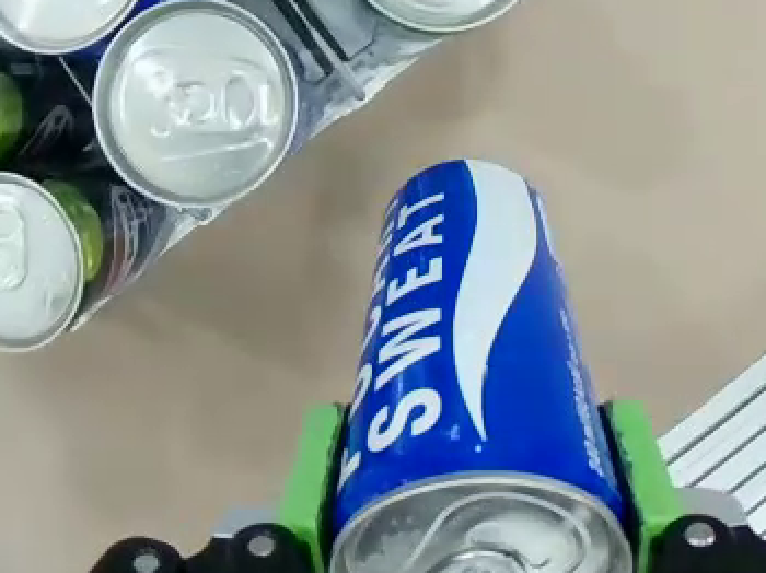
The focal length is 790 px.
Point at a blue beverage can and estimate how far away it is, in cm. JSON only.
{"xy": [480, 550], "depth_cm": 11.4}
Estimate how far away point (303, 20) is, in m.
0.314
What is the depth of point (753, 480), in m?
0.554
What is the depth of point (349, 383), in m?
0.348
